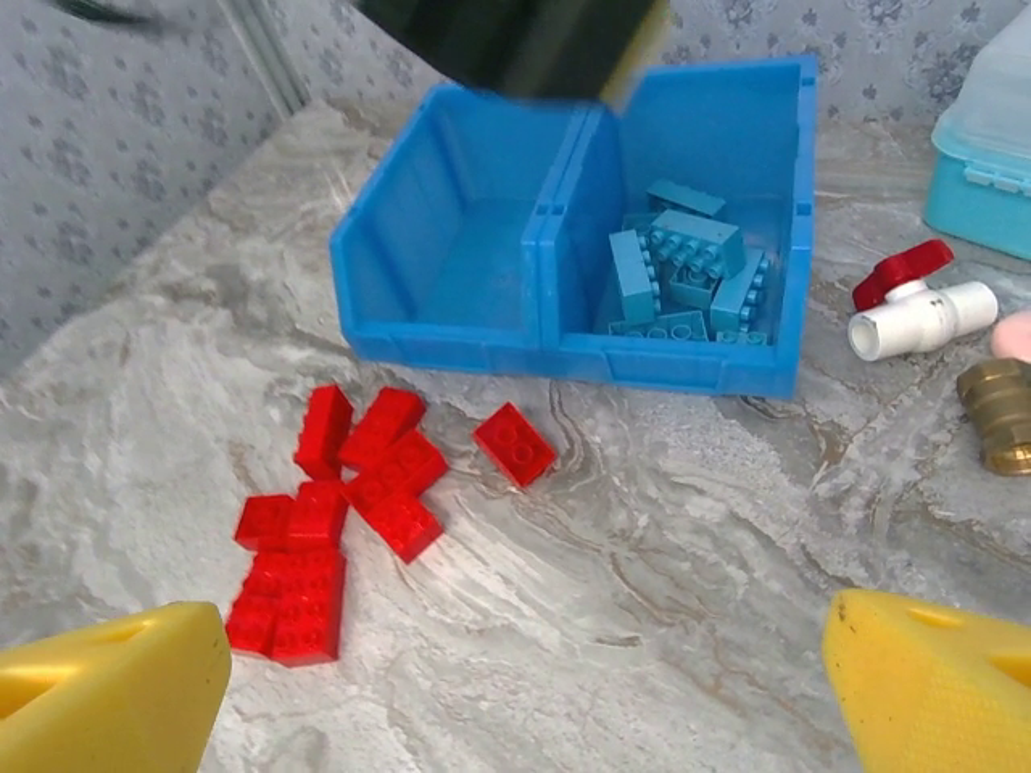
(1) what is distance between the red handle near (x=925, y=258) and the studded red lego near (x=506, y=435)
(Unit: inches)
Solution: Estimated: 11.1 in.
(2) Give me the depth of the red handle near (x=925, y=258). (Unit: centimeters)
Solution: 38.2 cm or so.
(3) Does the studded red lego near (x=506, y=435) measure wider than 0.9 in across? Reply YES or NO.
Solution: YES
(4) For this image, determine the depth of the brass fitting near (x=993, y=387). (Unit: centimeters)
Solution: It's about 34.1 cm away.
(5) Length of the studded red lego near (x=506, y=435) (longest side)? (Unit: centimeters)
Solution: Probably 4.9 cm.
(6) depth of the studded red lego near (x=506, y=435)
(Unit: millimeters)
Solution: The depth is 409 mm.
